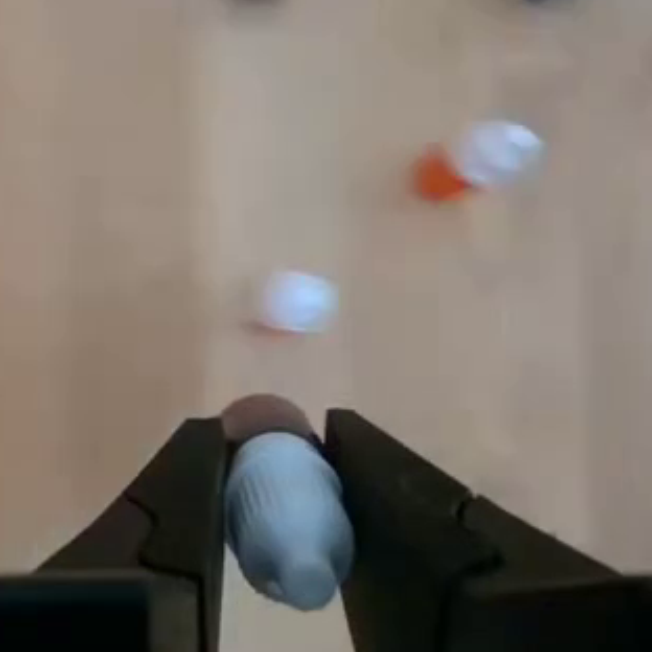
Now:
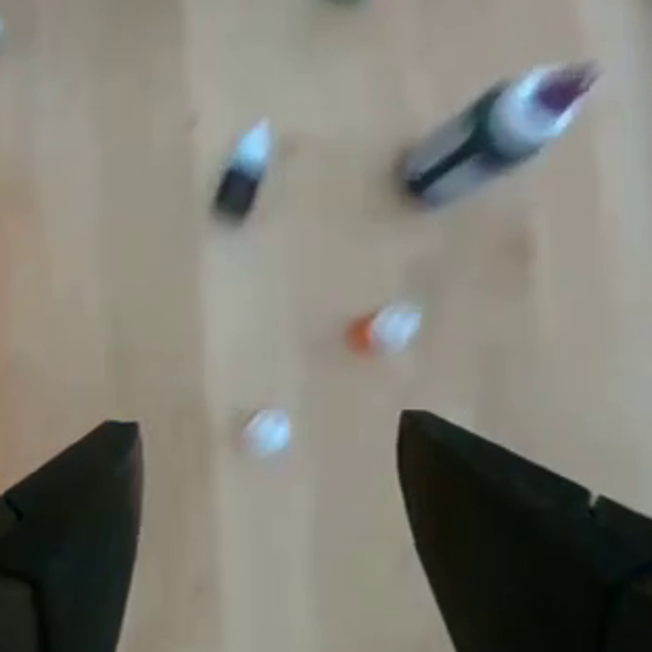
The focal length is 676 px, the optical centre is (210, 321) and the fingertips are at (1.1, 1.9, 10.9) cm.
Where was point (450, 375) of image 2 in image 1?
[552, 228]
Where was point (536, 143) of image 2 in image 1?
out of view
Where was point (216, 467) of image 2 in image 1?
[215, 351]
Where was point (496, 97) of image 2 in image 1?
out of view
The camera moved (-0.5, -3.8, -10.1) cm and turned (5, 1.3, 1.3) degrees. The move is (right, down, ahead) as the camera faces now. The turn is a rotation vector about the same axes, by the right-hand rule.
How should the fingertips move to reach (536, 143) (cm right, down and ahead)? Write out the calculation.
In image 1: out of view, so can't triangulate
Depth ~ 26.9 cm
Right of the camera ~ 13.1 cm
Down from the camera ~ -7.2 cm
Offset = (right, down, depth) - fingertips = (13.1, -7.2, 26.9) - (1.1, 1.9, 10.9) = (12.0, -9.1, 16.0) cm
Is that point where the fingertips would close? no
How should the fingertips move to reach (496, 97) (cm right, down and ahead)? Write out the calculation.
In image 1: out of view, so can't triangulate
Depth ~ 27.5 cm
Right of the camera = (x - centre x) * depth / focal length = (496 - 210) * 27.5 / 676 = 11.6 cm
Down from the camera = (y - centre y) * depth / focal length = (97 - 321) * 27.5 / 676 = -9.1 cm
Offset = (right, down, depth) - fingertips = (11.6, -9.1, 27.5) - (1.1, 1.9, 10.9) = (10.5, -11.0, 16.6) cm
Is that point where the fingertips would close? no
